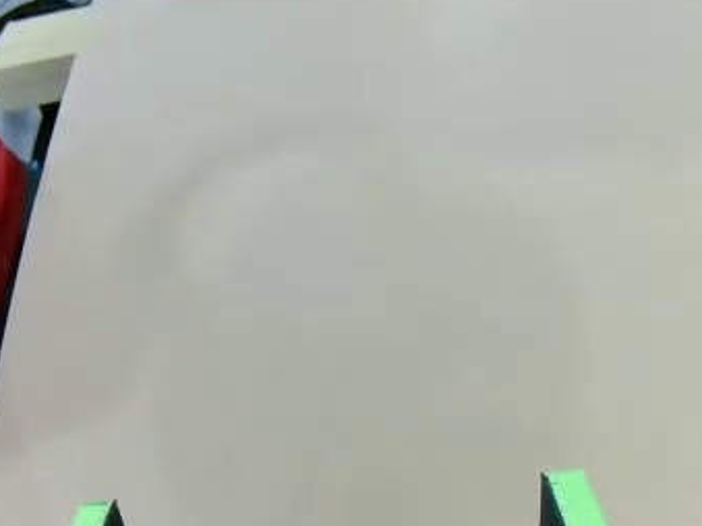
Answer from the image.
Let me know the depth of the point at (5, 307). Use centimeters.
Estimated at 69.1 cm.

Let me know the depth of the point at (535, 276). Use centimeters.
Estimated at 44.6 cm.

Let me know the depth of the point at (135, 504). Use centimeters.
Estimated at 40.3 cm.

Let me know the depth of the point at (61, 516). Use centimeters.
Estimated at 40.3 cm.

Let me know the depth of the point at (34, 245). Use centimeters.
Estimated at 49.6 cm.

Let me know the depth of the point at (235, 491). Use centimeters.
Estimated at 40.3 cm.

